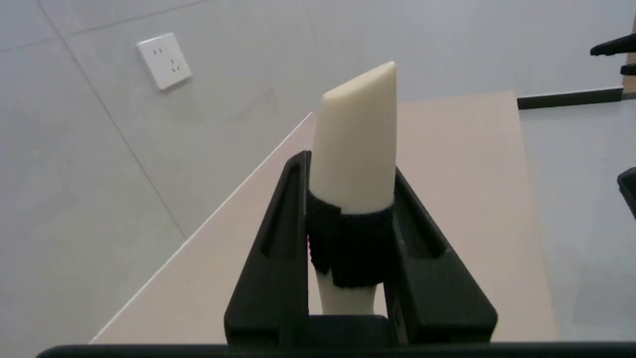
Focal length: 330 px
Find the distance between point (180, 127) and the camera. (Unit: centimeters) ~65.9 centimeters
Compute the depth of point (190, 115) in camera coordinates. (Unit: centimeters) ~68.5 centimeters
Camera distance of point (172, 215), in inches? ~24.7 inches
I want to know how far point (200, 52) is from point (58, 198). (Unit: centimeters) ~42.0 centimeters
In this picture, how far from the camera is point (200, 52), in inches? ~28.3 inches
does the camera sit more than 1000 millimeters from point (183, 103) no
